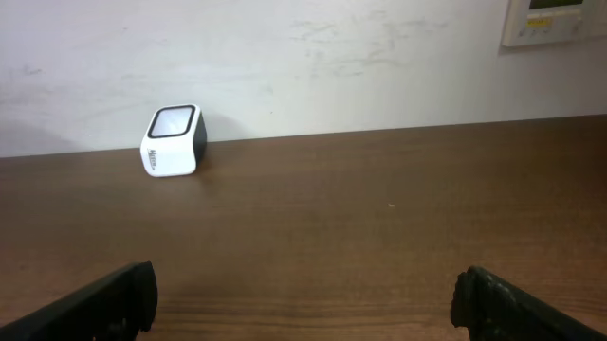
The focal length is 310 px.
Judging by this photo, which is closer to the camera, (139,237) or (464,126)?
(139,237)

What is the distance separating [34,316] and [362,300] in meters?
0.27

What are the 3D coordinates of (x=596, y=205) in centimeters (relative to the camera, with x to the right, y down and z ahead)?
(35.8, 4.3, 37.0)

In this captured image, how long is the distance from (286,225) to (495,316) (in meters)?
0.32

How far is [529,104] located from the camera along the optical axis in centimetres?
59.6

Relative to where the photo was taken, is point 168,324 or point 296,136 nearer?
point 168,324

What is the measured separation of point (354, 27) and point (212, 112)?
0.31 m

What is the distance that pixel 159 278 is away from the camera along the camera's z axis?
33.0 cm

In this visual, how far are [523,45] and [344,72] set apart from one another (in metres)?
0.32

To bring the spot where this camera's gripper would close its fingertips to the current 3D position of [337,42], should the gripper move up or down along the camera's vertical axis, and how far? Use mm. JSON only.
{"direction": "up", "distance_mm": 263}

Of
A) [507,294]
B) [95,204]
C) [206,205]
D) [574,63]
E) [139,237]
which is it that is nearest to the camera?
[507,294]

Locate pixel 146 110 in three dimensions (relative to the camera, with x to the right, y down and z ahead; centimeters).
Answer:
(-31.3, -12.0, 62.2)

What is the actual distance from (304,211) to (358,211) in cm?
7.1

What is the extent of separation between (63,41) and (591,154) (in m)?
0.92

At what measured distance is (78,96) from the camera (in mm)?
611

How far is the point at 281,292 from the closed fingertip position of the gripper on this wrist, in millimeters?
225

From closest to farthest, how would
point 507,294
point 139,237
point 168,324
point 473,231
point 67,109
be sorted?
point 507,294, point 168,324, point 473,231, point 139,237, point 67,109

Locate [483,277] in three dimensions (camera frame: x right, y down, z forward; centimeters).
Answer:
(5.1, 3.0, 8.6)

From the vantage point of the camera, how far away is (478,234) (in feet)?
1.13

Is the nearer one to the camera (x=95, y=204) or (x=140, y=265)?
(x=140, y=265)

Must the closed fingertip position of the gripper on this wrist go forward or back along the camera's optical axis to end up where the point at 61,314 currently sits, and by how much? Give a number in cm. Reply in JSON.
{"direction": "back", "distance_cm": 3.2}

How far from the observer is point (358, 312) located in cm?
27.4

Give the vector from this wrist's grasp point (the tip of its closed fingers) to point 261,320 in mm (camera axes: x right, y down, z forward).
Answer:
(-35, 101, 181)

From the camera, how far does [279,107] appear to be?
0.61 m

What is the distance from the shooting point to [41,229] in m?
0.43

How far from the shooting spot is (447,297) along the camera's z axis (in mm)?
278

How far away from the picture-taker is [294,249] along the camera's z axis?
352mm
